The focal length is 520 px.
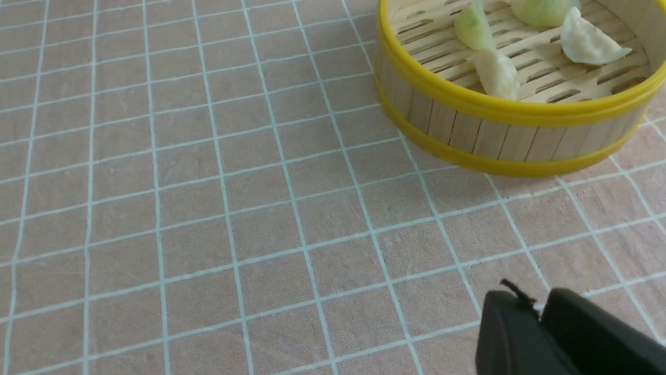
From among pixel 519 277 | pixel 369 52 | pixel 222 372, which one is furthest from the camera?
pixel 369 52

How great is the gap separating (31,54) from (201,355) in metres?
0.344

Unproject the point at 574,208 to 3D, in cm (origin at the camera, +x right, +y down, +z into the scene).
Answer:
(17.0, 1.5, 37.0)

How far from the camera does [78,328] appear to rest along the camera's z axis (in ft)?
1.063

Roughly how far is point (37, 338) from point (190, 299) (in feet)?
0.311

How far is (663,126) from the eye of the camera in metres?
0.418

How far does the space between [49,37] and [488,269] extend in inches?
17.57

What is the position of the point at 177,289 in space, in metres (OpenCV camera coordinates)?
(-0.102, 0.067, 0.339)

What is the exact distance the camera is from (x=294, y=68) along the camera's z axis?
46.3 centimetres

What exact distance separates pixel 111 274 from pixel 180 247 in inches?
1.87

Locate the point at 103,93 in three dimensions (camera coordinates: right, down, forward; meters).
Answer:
(-0.198, -0.080, 0.450)

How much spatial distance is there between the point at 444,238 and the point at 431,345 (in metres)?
0.076

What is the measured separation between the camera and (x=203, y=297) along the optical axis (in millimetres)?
336

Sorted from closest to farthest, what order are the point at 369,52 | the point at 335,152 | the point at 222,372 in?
1. the point at 222,372
2. the point at 335,152
3. the point at 369,52

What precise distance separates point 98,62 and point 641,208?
0.459m

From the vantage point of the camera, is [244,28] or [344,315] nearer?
[344,315]

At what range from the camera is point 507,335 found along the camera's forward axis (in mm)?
96

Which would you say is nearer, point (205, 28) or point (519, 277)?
point (519, 277)

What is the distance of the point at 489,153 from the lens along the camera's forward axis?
1.230 feet

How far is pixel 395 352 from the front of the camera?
312mm

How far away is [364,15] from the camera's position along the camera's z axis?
50.5 cm

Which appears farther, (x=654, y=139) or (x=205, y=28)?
(x=205, y=28)

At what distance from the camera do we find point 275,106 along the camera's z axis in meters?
0.436
